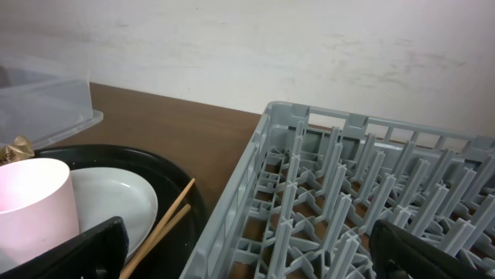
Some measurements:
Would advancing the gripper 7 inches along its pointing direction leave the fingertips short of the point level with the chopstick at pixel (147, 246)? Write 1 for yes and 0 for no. 0
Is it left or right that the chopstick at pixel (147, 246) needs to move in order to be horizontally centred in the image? right
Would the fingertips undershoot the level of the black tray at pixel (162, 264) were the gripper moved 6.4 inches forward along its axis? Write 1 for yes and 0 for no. 0
